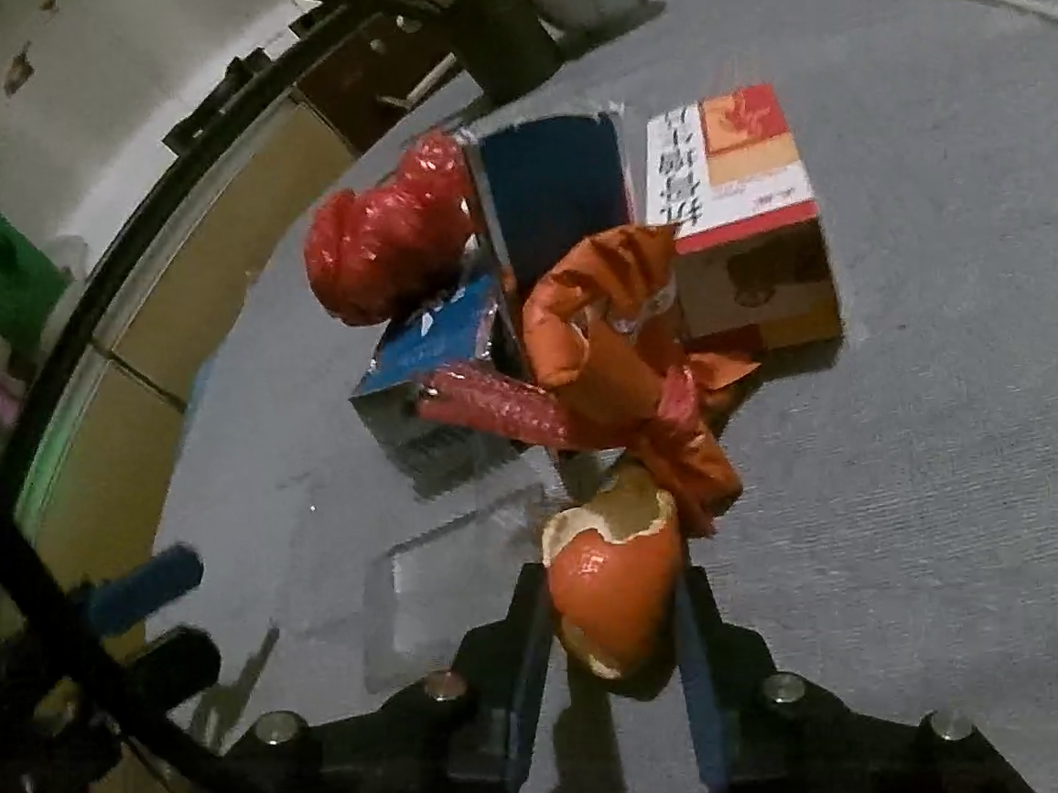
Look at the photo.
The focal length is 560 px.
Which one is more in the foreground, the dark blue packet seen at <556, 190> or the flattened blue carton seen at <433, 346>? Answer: The dark blue packet
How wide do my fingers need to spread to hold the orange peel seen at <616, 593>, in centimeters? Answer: 2.9 centimeters
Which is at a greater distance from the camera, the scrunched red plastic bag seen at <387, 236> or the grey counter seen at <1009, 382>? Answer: The scrunched red plastic bag
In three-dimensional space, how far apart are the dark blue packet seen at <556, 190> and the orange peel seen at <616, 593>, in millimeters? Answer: 89 millimeters
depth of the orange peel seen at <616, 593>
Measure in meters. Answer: 0.108 meters
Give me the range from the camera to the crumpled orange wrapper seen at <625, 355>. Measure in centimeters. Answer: 12.3 centimeters
